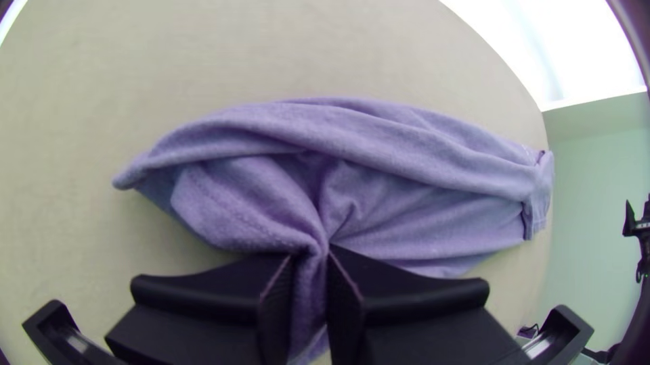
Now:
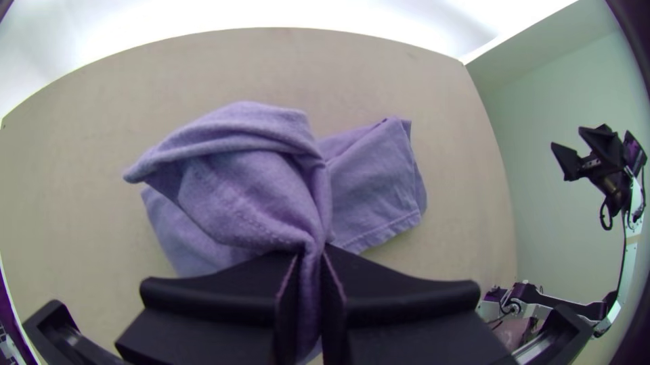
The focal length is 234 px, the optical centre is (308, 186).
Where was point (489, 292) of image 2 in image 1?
[521, 330]
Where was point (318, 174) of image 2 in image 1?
moved
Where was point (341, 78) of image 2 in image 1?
[497, 84]
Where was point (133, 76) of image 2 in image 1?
out of view
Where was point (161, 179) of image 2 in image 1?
on the gripper
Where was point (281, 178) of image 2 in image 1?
moved
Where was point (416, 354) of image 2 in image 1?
on the gripper
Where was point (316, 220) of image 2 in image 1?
on the gripper
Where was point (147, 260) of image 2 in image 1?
hidden
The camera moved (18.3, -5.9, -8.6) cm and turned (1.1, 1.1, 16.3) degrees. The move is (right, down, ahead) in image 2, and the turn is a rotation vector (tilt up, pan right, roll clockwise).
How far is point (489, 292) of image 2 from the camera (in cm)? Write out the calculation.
Match in image 1: (521, 330)
Lens distortion: too large to triangulate
Depth ≈ 41.1 cm
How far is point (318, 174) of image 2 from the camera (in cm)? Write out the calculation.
Match in image 1: it moved, so can't triangulate
Depth ≈ 11.0 cm
